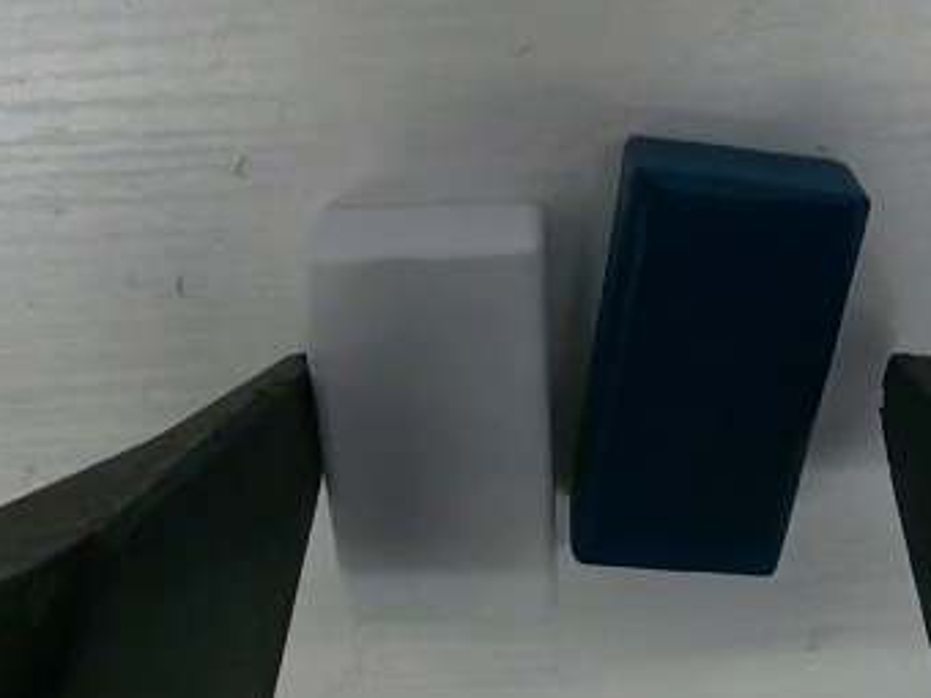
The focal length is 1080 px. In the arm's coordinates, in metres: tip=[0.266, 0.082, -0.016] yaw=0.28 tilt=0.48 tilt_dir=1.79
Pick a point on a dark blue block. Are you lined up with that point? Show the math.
Dark blue block: pixel (713, 349)
Going straight down, the gripper lands at: (614, 357)
Error right in the image ~ 0.012 m
Error up in the image ~ 0.008 m
Image right, in the arm's axes = (cos(yaw), sin(yaw)) = (cos(0.28), sin(0.28)) = (0.961, 0.276)
Image up, in the arm's axes = (-sin(yaw), cos(yaw)) = (-0.276, 0.961)
Move = error right * image right + error up * image up = 0.012 * (0.961, 0.276) + 0.008 * (-0.276, 0.961) = (0.009, 0.011) m
Target = tip + move = (0.266, 0.082) + (0.009, 0.011) = (0.275, 0.093) m
Length of the move = sqrt(0.009**2 + 0.011**2) = 0.014 m
Lined up (within 0.02 m)? 0.014 < 0.02, so yes
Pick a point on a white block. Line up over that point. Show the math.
White block: pixel (434, 379)
Going straight down, the gripper lands at: (614, 357)
Error right in the image ~ -0.024 m
Error up in the image ~ 0.005 m (measured parallel to the ground, though from here the point appears below the landing spot)
Image right, in the arm's axes = (cos(yaw), sin(yaw)) = (cos(0.28), sin(0.28)) = (0.961, 0.276)
Image up, in the arm's axes = (-sin(yaw), cos(yaw)) = (-0.276, 0.961)
Move = error right * image right + error up * image up = -0.024 * (0.961, 0.276) + 0.005 * (-0.276, 0.961) = (-0.024, -0.002) m
Target = tip + move = (0.266, 0.082) + (-0.024, -0.002) = (0.242, 0.080) m
Length of the move = sqrt((-0.024)**2 + (-0.002)**2) = 0.024 m
Already lined up (within 0.02 m)? 0.024 >= 0.02, so no
